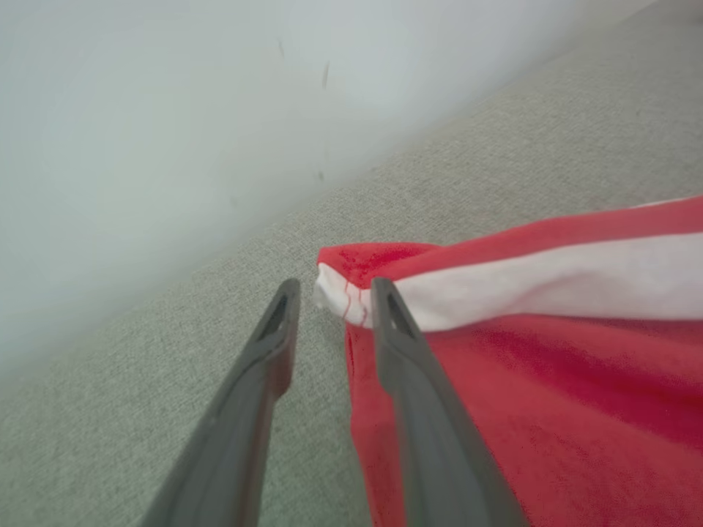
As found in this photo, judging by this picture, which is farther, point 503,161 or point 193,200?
point 193,200

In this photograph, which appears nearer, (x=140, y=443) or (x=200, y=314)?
(x=140, y=443)

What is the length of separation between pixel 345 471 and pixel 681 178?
0.214 meters

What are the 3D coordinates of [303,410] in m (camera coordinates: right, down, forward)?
(-0.017, 0.053, 0.124)

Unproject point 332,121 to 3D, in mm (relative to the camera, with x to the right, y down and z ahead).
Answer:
(-18, -138, 348)

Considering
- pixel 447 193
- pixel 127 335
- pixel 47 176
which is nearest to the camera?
pixel 127 335

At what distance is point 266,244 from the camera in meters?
0.195

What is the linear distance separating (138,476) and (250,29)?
0.293m

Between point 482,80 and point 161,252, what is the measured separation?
1.332 feet

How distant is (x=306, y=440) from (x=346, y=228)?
0.112 meters

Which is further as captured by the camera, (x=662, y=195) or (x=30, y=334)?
(x=30, y=334)

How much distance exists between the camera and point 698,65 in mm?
265

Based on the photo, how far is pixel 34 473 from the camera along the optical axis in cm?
12.0

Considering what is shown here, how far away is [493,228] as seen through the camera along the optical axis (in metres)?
0.177

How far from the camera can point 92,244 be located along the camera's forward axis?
27.8cm

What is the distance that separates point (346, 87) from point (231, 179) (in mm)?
138

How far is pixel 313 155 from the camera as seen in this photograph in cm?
35.6

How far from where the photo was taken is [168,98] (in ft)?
0.843

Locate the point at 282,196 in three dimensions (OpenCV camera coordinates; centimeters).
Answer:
(-7.0, -6.8, 36.1)

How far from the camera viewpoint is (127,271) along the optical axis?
30.7 centimetres

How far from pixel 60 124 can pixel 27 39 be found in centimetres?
5.0

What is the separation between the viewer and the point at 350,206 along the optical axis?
208mm

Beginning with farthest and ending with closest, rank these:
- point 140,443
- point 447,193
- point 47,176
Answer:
point 47,176
point 447,193
point 140,443
